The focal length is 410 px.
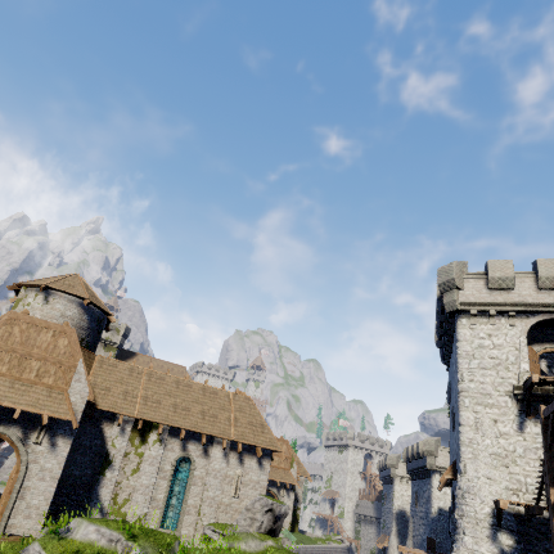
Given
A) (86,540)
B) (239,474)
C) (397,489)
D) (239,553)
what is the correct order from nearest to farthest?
1. (86,540)
2. (239,553)
3. (239,474)
4. (397,489)

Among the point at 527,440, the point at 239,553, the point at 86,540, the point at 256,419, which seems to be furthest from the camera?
the point at 256,419

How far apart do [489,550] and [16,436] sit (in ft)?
73.0

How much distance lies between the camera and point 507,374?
2336 cm

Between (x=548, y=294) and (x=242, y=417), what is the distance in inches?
772

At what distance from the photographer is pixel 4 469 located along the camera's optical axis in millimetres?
54204

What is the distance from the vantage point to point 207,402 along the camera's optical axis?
1010 inches

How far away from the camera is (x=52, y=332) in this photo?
19698 millimetres

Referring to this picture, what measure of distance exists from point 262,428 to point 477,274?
16.7m

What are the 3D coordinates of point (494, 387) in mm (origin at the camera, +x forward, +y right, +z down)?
(23203, 11989, 6288)

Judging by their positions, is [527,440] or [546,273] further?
[546,273]

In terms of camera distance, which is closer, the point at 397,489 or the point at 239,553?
the point at 239,553

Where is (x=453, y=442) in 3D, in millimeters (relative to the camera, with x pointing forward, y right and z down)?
(27445, 11628, 11199)

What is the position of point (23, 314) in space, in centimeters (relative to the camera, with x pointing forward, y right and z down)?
(1933, -1237, 191)

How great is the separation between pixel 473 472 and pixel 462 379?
16.3 ft

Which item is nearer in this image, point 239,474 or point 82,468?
point 82,468

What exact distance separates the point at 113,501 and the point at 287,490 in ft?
88.6

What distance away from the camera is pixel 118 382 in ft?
77.3

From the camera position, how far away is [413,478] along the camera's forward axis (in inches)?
2051

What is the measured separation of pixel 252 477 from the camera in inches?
965

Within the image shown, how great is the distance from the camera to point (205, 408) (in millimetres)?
25177

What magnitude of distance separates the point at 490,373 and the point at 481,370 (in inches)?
18.1

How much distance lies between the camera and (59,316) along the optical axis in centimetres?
2305
